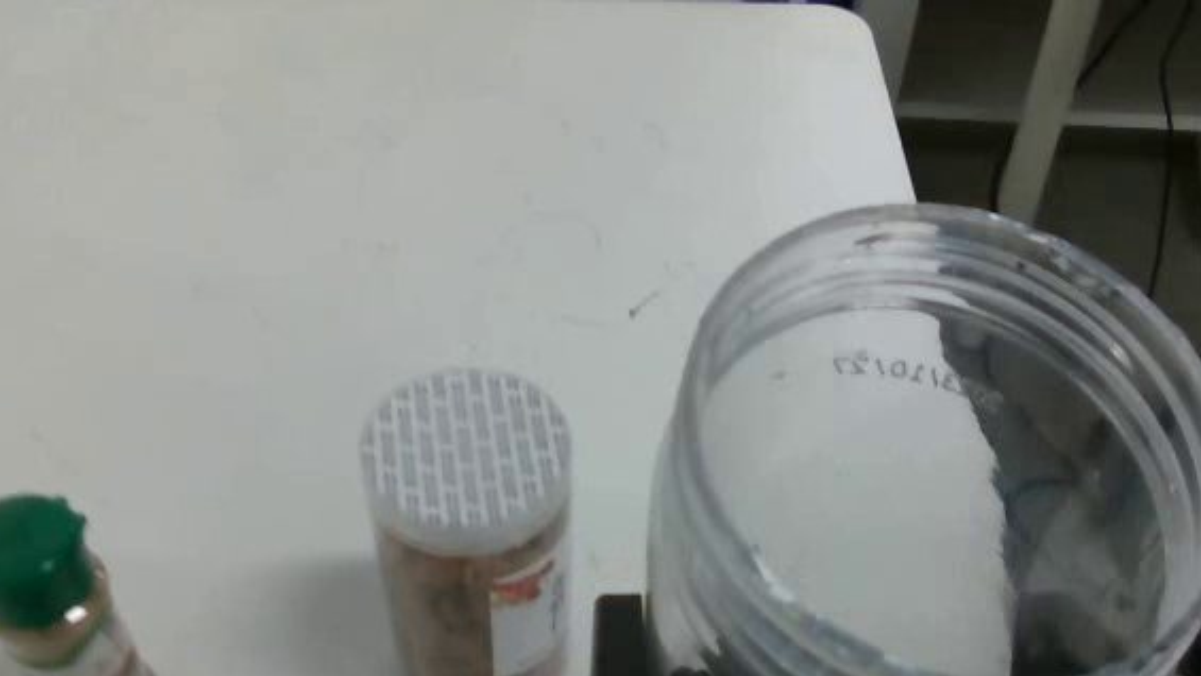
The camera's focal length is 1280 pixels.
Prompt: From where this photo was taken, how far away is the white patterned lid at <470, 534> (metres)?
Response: 0.373 metres.

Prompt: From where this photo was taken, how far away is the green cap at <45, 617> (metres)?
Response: 0.389 metres.

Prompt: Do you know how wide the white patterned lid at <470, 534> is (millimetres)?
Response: 61 millimetres.

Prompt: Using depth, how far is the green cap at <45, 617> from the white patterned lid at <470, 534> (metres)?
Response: 0.132 metres.

